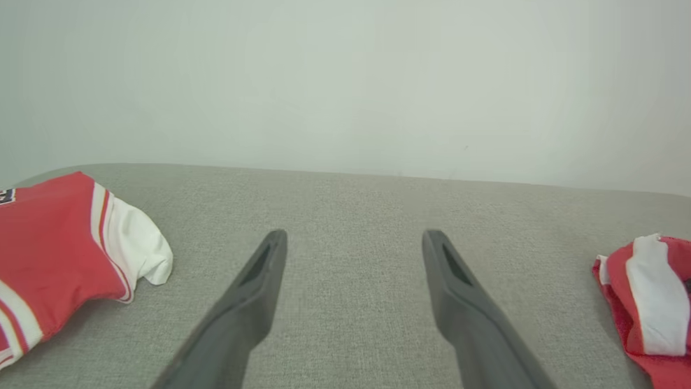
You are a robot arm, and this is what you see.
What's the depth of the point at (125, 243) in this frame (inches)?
About 9.9 in
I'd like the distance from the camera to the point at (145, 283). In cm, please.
About 25.0 cm
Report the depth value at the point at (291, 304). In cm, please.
About 24.3 cm
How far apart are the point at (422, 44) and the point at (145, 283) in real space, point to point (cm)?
About 48.7 cm
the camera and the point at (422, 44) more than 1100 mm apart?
Nope
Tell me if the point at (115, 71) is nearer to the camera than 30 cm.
Nope
